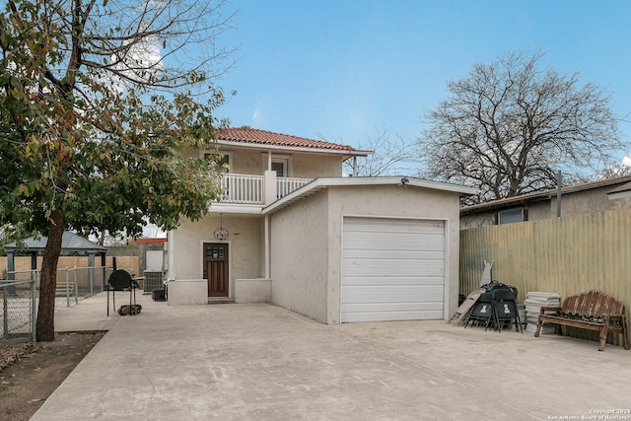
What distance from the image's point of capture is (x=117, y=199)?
765 centimetres

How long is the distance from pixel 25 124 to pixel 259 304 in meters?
9.67

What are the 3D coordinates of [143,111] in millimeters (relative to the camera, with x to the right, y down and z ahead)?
(-3175, -1819, 8383)

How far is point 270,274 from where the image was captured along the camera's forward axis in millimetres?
15312

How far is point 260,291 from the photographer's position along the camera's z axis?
49.3ft

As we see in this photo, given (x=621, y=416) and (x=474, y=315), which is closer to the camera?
(x=621, y=416)

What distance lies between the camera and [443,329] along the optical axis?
945cm

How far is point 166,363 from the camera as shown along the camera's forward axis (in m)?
6.54

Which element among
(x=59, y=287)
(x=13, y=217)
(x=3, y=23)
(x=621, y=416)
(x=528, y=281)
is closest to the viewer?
(x=621, y=416)

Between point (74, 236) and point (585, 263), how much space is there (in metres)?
19.7

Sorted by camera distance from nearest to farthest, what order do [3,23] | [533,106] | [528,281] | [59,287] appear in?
[3,23] < [528,281] < [59,287] < [533,106]

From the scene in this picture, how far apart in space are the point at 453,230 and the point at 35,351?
29.6 feet

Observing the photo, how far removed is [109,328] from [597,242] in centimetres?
982

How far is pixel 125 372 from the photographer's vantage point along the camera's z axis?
6.04 metres

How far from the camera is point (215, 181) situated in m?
9.35

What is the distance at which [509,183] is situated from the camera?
2317 centimetres

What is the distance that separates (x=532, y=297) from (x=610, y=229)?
6.67 ft

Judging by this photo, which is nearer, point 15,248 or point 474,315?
point 474,315

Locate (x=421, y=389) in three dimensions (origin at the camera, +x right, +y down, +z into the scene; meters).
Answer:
(1.20, 2.03, 5.13)

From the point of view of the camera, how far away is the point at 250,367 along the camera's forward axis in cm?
625

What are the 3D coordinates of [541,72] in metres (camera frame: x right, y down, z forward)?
(10.82, -6.60, 21.72)

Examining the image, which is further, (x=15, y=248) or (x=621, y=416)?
(x=15, y=248)

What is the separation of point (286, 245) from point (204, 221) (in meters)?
4.19
